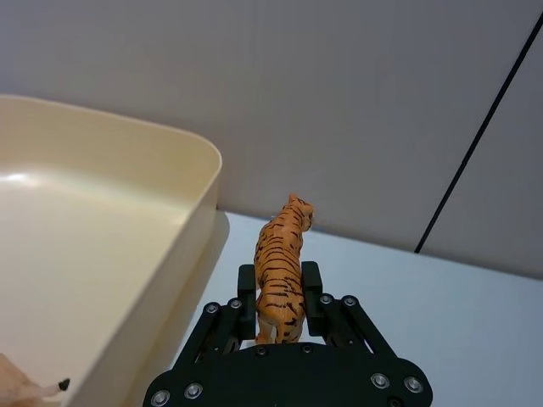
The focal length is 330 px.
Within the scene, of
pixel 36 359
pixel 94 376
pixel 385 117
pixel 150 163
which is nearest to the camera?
pixel 94 376

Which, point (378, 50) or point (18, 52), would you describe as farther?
point (18, 52)

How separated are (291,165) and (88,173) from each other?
0.198m

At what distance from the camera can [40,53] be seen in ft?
0.948

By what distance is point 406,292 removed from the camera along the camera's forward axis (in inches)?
11.37

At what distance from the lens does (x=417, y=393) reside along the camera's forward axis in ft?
0.319

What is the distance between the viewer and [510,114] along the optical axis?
0.259 meters

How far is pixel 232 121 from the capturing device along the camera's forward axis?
0.975ft

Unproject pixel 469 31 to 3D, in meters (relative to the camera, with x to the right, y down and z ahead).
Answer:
(0.139, -0.122, 0.234)

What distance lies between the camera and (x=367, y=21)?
239 mm

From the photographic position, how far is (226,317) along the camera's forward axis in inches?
5.56

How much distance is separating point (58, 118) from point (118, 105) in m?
0.055

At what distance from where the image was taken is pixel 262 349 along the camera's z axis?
115mm

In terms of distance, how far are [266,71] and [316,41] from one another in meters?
0.045

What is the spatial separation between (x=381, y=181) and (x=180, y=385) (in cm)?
25.5

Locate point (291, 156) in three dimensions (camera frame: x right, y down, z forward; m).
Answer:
(0.017, -0.043, 0.308)

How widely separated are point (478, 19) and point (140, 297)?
279 mm

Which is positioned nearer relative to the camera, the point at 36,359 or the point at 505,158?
the point at 36,359

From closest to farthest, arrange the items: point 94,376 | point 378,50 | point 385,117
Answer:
point 94,376 → point 378,50 → point 385,117

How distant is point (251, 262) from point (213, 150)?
10.1cm

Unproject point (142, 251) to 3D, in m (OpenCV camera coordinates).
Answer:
(-0.111, 0.041, 0.281)

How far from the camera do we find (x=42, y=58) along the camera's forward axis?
29.1 cm
